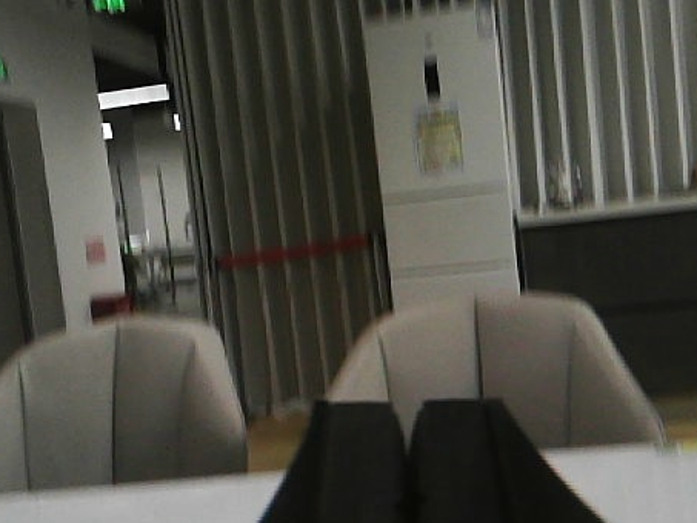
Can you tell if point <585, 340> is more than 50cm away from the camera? yep
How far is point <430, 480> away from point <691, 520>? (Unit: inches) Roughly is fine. ~27in
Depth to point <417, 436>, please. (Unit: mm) The camera is 108mm from point <417, 436>.
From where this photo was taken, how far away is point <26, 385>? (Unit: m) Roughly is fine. 1.27m from the camera.
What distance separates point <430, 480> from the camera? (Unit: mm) Point <430, 480> sits about 97mm away.
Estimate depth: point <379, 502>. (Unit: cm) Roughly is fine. I'd say 9cm.
